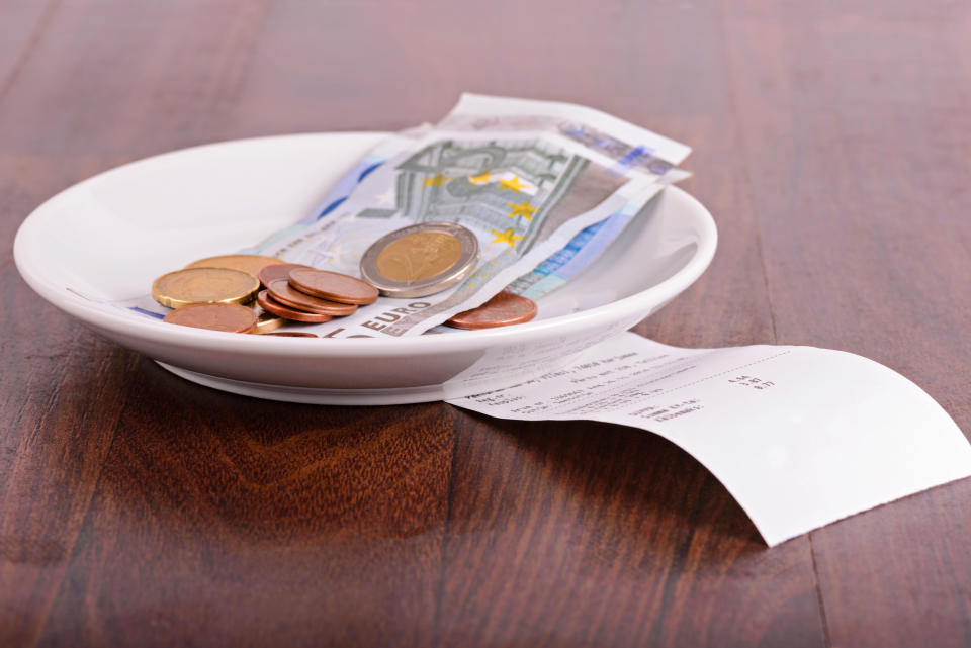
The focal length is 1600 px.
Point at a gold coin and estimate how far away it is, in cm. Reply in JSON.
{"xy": [204, 287], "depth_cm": 32.9}
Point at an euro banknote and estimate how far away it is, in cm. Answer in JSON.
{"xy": [486, 196], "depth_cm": 37.1}
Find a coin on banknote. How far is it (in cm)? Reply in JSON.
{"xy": [420, 259], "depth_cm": 34.5}
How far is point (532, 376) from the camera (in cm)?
31.3
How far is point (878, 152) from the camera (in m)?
0.446
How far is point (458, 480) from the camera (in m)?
0.289
